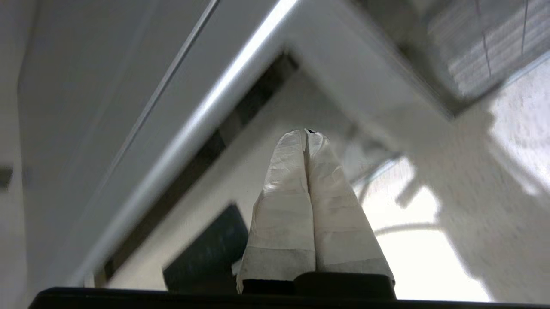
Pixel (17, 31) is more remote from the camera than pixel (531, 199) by 0.12m.
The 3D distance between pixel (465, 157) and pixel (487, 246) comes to 0.09m.
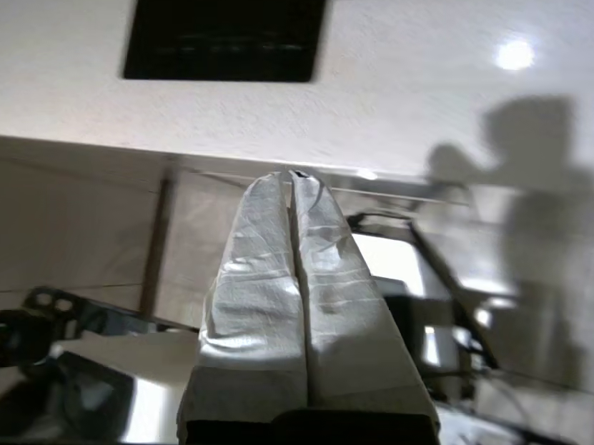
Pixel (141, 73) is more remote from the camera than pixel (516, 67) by 0.18m.
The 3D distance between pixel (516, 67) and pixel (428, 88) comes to 0.08m.
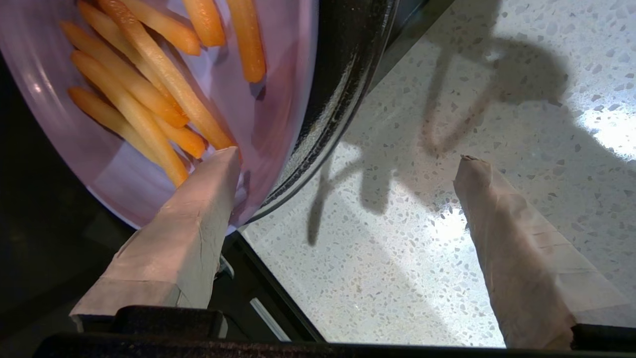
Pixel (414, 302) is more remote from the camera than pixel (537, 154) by 0.06m.
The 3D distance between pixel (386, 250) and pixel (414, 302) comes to 0.04m.
